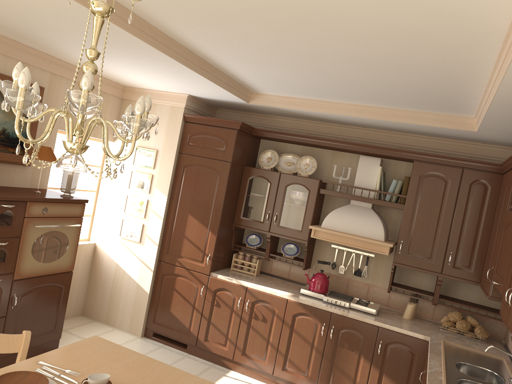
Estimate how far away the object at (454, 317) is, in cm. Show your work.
Edges: (447, 316), (462, 316)
Physical size ≈ 12.8 cm
Size in the image = 462 − 447 = 15 px
Focal length ≈ 440 px
Depth = focal length × physical size ÷ size in the image = 440 × 12.8 ÷ 15 = 375.5 cm
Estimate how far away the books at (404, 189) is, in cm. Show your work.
Edges: (407, 176), (401, 204)
Physical size ≈ 26.3 cm
Size in the image = √((407 − 401)² + (204 − 176)²) = 29 px
Depth = focal length × physical size ÷ size in the image = 440 × 26.3 ÷ 29 = 399.0 cm
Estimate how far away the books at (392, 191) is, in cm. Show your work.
Edges: (396, 180), (386, 201)
Physical size ≈ 21.6 cm
Size in the image = √((396 − 386)² + (201 − 180)²) = 23 px
Depth = focal length × physical size ÷ size in the image = 440 × 21.6 ÷ 23 = 413.2 cm
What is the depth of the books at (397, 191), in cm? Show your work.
Edges: (402, 181), (393, 202)
Physical size ≈ 21.2 cm
Size in the image = √((402 − 393)² + (202 − 181)²) = 23 px
Depth = focal length × physical size ÷ size in the image = 440 × 21.2 ÷ 23 = 405.6 cm
